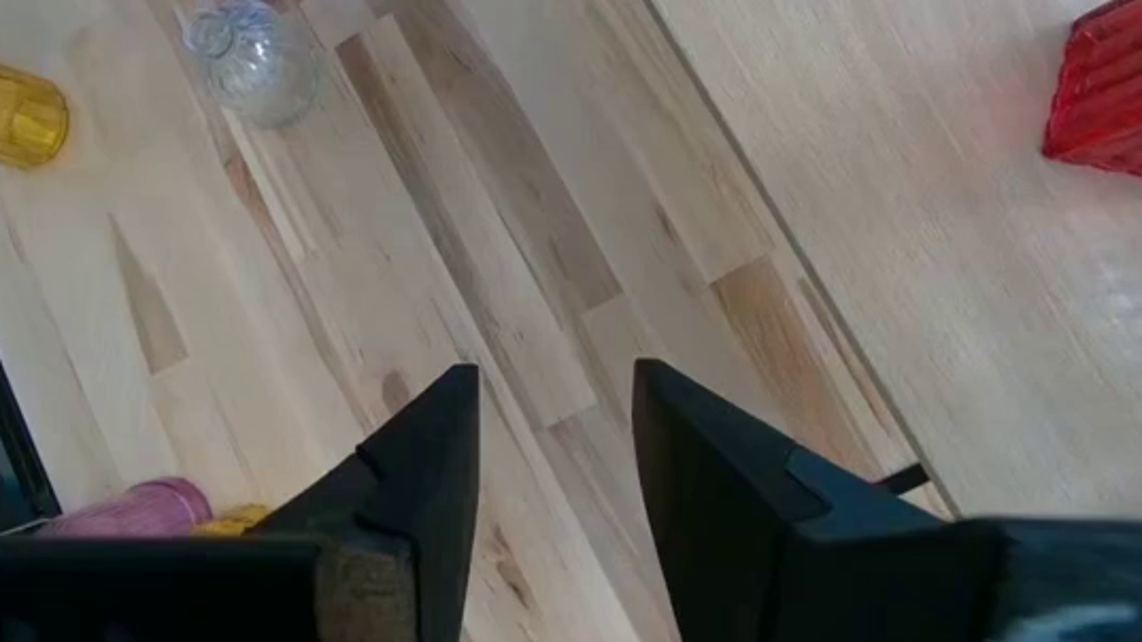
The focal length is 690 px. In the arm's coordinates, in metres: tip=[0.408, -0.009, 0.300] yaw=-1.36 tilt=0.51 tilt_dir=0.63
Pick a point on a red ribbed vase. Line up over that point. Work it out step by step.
Red ribbed vase: at (1106, 81)
Going straight down, the gripper lands at: (627, 357)
Gap right in the image ≈ 0.160 m
Gap up in the image ≈ 0.093 m
Image right, in the arm's axes = (cos(yaw), sin(yaw)) = (cos(-1.36), sin(-1.36)) = (0.209, -0.978)
Image up, in the arm's axes = (-sin(yaw), cos(yaw)) = (0.978, 0.209)
Move = gap right * image right + gap up * image up = 0.160 * (0.209, -0.978) + 0.093 * (0.978, 0.209) = (0.124, -0.137) m
New position = tip + move = (0.408, -0.009) + (0.124, -0.137) = (0.532, -0.146) m
Length of the move = sqrt(0.124^2 + (-0.137)^2) = 0.185 m
Lined up before moving (within 0.02 m)? 0.185 >= 0.02, so no
